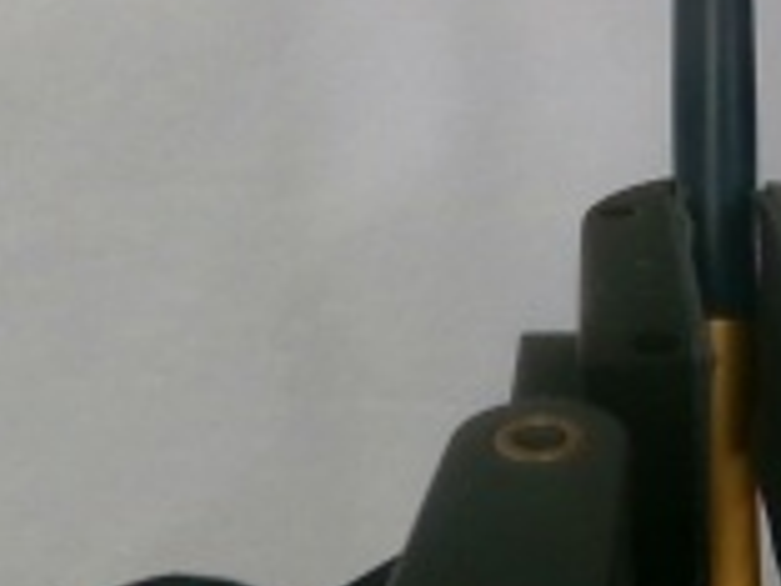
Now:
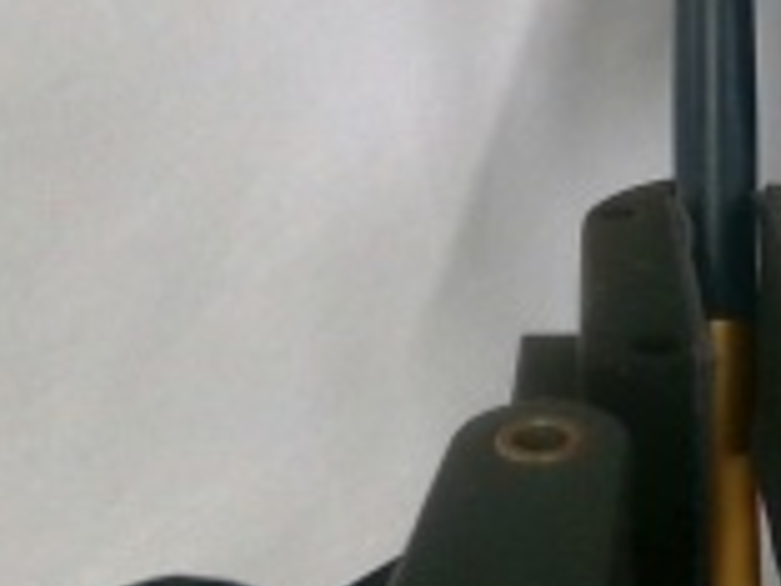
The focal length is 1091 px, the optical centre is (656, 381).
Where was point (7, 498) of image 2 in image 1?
[250, 115]
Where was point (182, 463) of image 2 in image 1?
[407, 116]
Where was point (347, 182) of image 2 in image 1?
out of view
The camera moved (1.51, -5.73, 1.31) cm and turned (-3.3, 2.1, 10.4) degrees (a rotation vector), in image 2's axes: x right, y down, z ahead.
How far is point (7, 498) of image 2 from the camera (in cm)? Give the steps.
Match in image 1: (250, 115)
Lens distortion: small
Without the rotation = (250, 115) rotated by (3.3, -2.1, -10.4) degrees = (149, 127)
Disparity in y = 127 - 498 = -371 px
Pixels from centre = 127 - 381 = -254 px
Depth = (focal length * move down - pixels from centre * move ahead) / disparity = (1091 * (-5.73) - (-254) * 1.31) / (-371) = (-6251.43 - (-332.74)) / (-371) = -5918.69 / (-371) = 16.0 cm
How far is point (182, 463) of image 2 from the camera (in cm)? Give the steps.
Match in image 1: (407, 116)
Lens distortion: small
Without the rotation = (407, 116) rotated by (3.3, -2.1, -10.4) degrees = (310, 100)
Disparity in y = 100 - 463 = -363 px
Pixels from centre = 100 - 381 = -281 px
Depth = (focal length * move down - pixels from centre * move ahead) / disparity = (1091 * (-5.73) - (-281) * 1.31) / (-363) = (-6251.43 - (-368.11)) / (-363) = -5883.32 / (-363) = 16.2 cm
